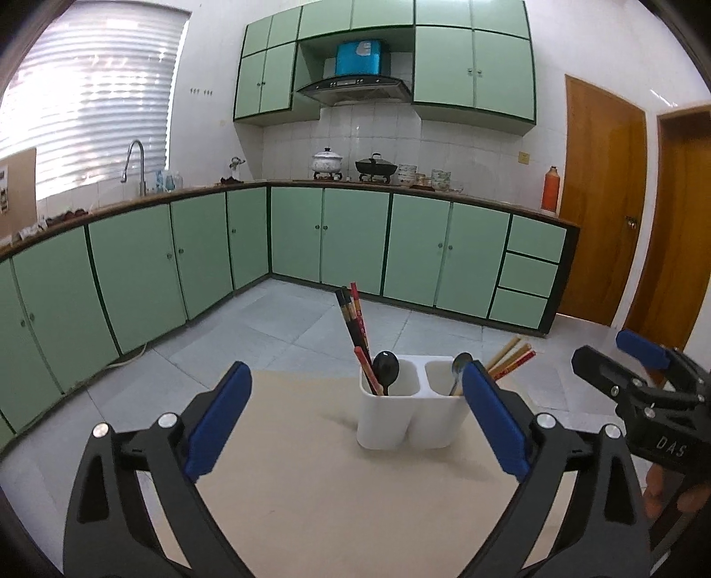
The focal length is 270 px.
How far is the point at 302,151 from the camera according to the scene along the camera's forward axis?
2197 mm

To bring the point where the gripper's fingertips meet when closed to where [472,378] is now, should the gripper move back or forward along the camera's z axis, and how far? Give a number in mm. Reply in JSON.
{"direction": "back", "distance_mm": 22}

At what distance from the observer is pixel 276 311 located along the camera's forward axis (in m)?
1.67

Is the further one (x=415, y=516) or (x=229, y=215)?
(x=229, y=215)

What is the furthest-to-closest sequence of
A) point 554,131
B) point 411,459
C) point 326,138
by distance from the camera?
1. point 326,138
2. point 554,131
3. point 411,459

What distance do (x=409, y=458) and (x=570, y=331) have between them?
2015mm

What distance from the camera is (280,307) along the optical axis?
1715 mm

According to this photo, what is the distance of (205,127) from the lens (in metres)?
1.62

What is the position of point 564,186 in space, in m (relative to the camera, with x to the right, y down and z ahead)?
(1.549, -0.792, 1.503)

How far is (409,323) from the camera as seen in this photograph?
1.64 metres

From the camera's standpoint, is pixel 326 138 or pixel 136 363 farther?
pixel 326 138

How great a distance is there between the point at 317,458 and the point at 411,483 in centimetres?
12.7

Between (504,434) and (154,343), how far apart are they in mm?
1643

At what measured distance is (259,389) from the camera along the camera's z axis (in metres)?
0.42

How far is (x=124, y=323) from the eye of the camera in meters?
0.98

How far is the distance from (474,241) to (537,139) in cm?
106.3

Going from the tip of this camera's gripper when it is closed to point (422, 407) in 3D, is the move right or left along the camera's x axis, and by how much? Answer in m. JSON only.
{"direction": "right", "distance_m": 0.075}

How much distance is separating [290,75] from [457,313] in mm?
2088

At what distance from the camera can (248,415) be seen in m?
0.36

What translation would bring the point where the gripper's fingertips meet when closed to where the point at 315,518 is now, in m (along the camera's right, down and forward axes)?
(-0.048, 0.223, 0.099)

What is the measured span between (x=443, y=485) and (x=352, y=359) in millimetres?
1025

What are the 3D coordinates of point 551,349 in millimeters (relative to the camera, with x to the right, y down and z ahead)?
(1231, 363, 1395)

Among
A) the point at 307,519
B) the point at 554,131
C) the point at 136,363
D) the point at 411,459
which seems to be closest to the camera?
the point at 307,519

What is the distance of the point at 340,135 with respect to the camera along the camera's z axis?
6.651 feet

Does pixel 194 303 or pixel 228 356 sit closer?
pixel 228 356

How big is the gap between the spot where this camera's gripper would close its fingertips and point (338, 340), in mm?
1326

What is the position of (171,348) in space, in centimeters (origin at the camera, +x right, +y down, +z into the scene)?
(-98.9, 29.9, 119.2)
